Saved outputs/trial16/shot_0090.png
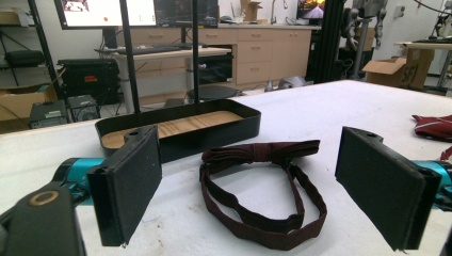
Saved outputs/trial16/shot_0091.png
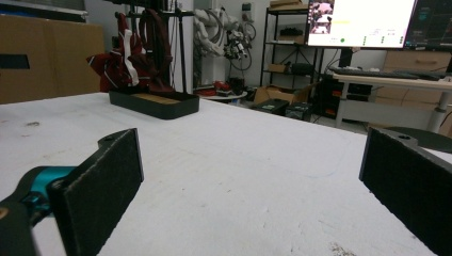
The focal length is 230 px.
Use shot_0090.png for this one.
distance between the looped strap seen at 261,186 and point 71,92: 2.70 m
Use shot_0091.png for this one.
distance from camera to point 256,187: 0.24 m
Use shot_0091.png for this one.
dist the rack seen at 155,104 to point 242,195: 0.27 m
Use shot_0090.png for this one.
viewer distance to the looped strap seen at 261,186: 0.22 m
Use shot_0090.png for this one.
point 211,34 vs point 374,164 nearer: point 374,164
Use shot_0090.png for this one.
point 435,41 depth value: 1.72 m
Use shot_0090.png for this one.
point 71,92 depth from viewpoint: 2.34 m
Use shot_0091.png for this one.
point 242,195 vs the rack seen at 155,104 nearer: point 242,195
